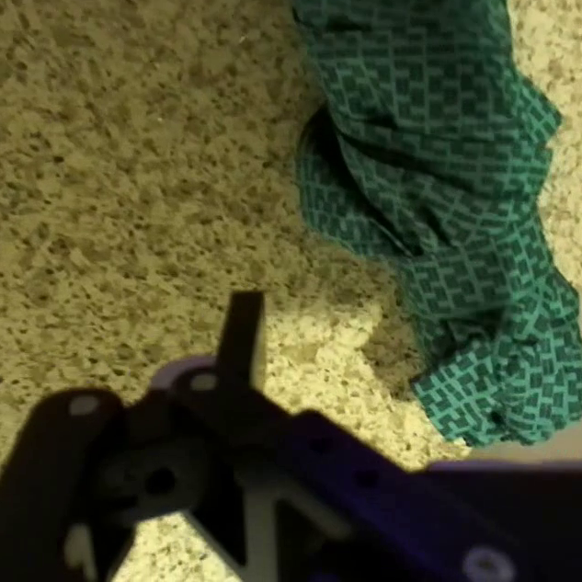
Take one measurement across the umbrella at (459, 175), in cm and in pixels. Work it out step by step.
Real size ~ 8.8 cm
Opposite edges: (300, 195), (549, 164)
Size in pixels = sqrt((549 - 300)**2 + (195 - 164)**2) = 251 px
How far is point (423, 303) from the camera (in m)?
0.24
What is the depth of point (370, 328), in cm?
28.3
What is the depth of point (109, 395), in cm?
11.1
